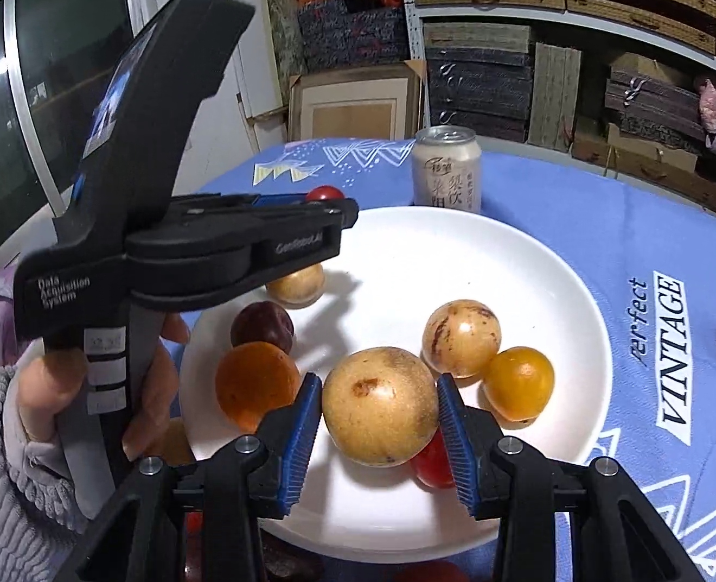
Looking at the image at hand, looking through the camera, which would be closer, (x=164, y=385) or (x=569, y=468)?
(x=569, y=468)

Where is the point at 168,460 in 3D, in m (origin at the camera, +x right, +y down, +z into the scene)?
(-0.105, 0.090, 0.143)

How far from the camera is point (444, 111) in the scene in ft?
3.706

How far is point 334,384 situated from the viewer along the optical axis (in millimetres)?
113

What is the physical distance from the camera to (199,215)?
0.327ft

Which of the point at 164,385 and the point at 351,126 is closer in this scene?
the point at 164,385

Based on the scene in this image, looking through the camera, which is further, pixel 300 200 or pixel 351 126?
pixel 351 126

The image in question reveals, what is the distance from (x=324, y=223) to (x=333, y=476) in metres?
0.120

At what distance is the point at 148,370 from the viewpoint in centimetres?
11.3

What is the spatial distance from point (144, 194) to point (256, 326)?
0.394 feet

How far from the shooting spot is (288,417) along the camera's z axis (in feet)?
0.296

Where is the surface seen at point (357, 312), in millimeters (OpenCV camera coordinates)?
(0, 15, 233)

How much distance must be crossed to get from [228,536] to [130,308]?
68 millimetres

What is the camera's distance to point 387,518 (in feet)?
0.406

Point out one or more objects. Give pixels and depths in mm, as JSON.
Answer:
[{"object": "tan round fruit", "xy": [381, 404], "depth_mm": 103}, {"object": "small tan fruit", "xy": [296, 285], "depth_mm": 231}, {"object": "dark plum", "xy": [261, 326], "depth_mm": 186}, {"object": "speckled tan fruit", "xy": [460, 337], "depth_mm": 161}, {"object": "red fruit", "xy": [430, 461], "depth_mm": 124}, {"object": "yellow-orange fruit", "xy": [519, 383], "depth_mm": 138}]

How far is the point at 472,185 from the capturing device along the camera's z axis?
27.0cm

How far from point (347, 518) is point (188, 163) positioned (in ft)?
4.561

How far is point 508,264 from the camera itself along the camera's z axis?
226 millimetres
